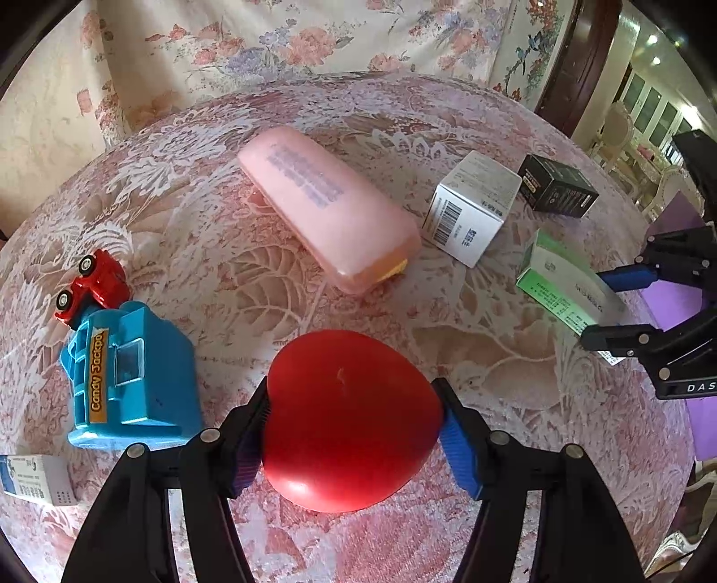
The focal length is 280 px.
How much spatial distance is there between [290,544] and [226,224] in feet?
0.598

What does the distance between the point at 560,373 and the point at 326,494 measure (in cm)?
14.0

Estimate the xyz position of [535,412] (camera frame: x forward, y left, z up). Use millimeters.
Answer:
(114, -93, -52)

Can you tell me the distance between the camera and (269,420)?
8.3cm

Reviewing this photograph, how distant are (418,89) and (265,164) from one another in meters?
0.352

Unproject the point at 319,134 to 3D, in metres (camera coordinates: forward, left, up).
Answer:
(0.215, 0.032, 0.162)

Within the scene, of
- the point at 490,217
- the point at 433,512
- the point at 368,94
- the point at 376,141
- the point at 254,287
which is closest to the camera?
the point at 433,512

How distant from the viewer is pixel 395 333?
0.130 metres

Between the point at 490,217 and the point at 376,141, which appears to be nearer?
the point at 490,217

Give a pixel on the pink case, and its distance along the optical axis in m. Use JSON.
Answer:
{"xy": [326, 208], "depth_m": 0.123}

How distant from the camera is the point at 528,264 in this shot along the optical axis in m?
0.139

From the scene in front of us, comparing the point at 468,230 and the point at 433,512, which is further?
the point at 468,230

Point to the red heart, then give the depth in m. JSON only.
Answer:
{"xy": [350, 422], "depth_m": 0.076}

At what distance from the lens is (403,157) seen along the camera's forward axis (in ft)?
0.667

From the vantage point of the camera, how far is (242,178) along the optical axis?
0.181 meters

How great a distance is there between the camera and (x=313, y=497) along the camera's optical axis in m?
0.072

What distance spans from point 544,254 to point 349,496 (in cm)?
16.6

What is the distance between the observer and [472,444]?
0.231 feet

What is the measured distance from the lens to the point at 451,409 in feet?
0.293
